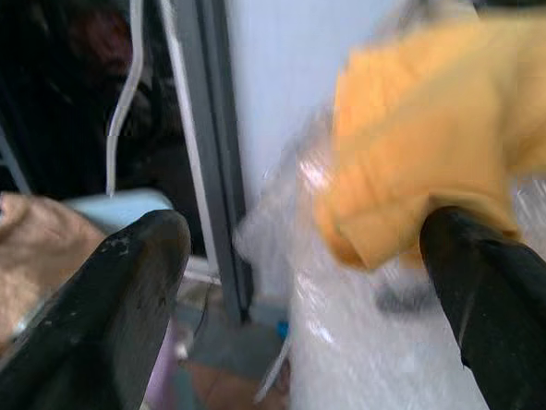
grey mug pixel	can't see any grey mug
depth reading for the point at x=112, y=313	61 millimeters
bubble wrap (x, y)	x=373, y=358
